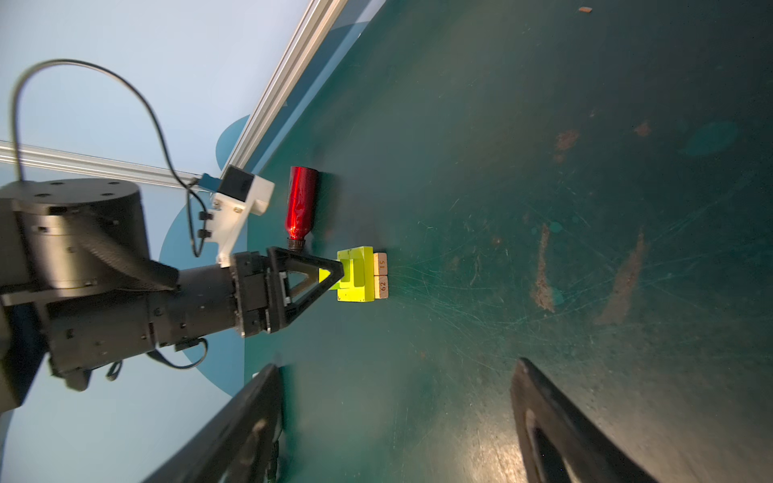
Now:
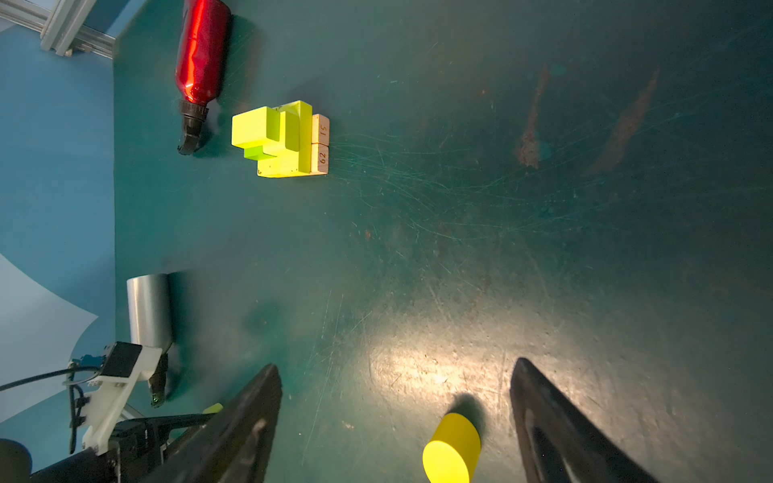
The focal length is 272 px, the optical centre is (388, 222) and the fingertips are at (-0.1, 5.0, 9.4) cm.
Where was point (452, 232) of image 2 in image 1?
[491, 363]
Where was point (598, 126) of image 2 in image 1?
[600, 279]
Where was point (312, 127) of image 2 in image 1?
[373, 263]
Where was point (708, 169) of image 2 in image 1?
[714, 330]
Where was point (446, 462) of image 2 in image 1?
out of view
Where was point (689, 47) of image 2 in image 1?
[665, 215]
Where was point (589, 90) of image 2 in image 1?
[585, 247]
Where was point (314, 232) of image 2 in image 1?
[381, 348]
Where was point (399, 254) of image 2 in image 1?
[449, 377]
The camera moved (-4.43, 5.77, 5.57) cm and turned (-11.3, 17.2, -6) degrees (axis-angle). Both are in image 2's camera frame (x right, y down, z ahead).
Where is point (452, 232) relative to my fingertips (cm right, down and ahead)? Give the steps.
Same point in image 1: (491, 363)
Lens distortion: small, but non-square pixels can throw off triangulation
Depth by eye ≈ 19.7 cm
Right of the camera = (x - centre x) · depth / focal length = (452 - 388) · 19.7 / 272 = 4.6 cm
Down from the camera = (y - centre y) · depth / focal length = (232 - 222) · 19.7 / 272 = 0.7 cm
From the fingertips = (right, down, depth) - fingertips = (4.6, 0.7, 19.7) - (-0.1, 5.0, 9.4) = (4.7, -4.3, 10.3) cm
Is that point where the fingertips would close? no
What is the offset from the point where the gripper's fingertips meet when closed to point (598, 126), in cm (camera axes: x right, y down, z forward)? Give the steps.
Same point in image 1: (600, 279)
Lens distortion: small
Without the rotation = (600, 279) rotated by (11.3, -17.2, 6) degrees = (485, 234)
Parallax in x = 485 - 598 = -113 px
Pixels from centre = 485 - 388 = 97 px
Depth = (focal length · move right - pixels from centre · move ahead) / parallax = (272 · (-4.43) - 97 · 5.57) / (-113) = (-1204.96 - 540.29) / (-113) = -1745.25 / (-113) = 15.4 cm
Right of the camera ≈ 11.9 cm
Down from the camera ≈ -5.0 cm
From the fingertips = (right, down, depth) - fingertips = (11.9, -5.0, 15.4) - (-0.1, 5.0, 9.4) = (12.0, -10.0, 6.0) cm
Is that point where the fingertips would close? no
